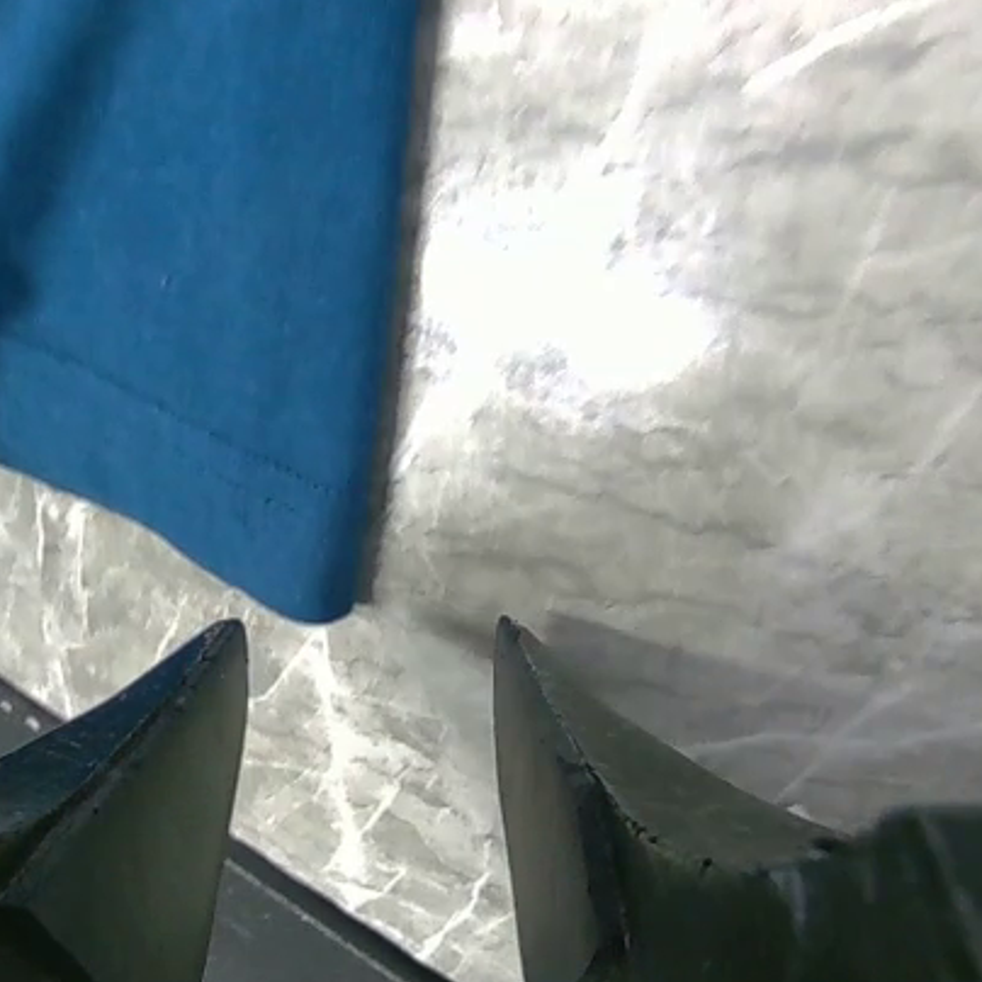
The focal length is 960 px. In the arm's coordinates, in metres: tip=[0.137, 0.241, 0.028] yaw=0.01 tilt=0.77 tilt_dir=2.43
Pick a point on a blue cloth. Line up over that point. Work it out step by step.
Blue cloth: pixel (49, 210)
Spot straight below the gripper: (433, 602)
Offset right in the picture ≈ -0.080 m
Offset up in the picture ≈ 0.062 m
Picture right, in the arm's axes = (cos(yaw), sin(yaw)) = (cos(0.01), sin(0.01)) = (1.000, 0.010)
Picture up, in the arm's axes = (-sin(yaw), cos(yaw)) = (-0.010, 1.000)
Move = offset right · picture right + offset up · picture up = -0.080 · (1.000, 0.010) + 0.062 · (-0.010, 1.000) = (-0.081, 0.061) m
Goal = tip + move = (0.137, 0.241) + (-0.081, 0.061) = (0.056, 0.302) m
Distance to move = √((-0.081)² + 0.061²) = 0.101 m
Lined up before moving (within 0.02 m)? 0.101 ≥ 0.02, so no
